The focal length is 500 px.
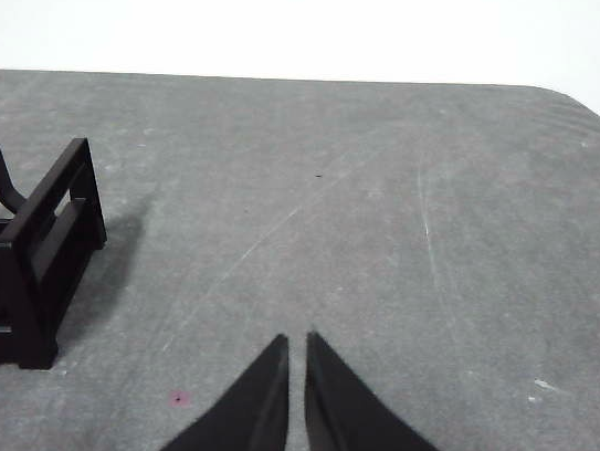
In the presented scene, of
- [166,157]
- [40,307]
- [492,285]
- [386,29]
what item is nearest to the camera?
[40,307]

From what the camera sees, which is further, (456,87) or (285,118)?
(456,87)

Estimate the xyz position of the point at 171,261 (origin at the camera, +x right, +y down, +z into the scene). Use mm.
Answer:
(-88, 25, 342)

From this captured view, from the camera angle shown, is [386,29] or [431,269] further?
[386,29]

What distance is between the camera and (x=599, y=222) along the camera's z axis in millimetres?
422

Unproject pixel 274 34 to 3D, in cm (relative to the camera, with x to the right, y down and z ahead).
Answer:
(-3.4, -25.9, 68.0)

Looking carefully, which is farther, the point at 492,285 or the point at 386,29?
the point at 386,29

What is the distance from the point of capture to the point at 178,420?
23.8cm

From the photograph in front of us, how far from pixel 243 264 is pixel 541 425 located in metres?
0.199

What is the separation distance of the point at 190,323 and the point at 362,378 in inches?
4.13

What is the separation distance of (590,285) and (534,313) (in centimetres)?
6.0

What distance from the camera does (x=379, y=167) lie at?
0.487 m

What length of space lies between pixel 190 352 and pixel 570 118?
58.4 cm

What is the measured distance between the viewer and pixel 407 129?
0.576m

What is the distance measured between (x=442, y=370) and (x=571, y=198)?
0.267 meters

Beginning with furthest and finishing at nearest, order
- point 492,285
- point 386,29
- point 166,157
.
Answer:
point 386,29, point 166,157, point 492,285

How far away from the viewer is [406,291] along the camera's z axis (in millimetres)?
329

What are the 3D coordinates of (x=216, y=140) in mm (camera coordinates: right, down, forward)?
(-87, -88, 516)

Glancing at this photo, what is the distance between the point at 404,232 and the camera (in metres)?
0.390

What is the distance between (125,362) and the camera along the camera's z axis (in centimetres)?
26.6

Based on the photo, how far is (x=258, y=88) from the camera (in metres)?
0.667

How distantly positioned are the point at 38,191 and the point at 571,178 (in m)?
0.464

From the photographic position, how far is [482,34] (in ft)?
2.286
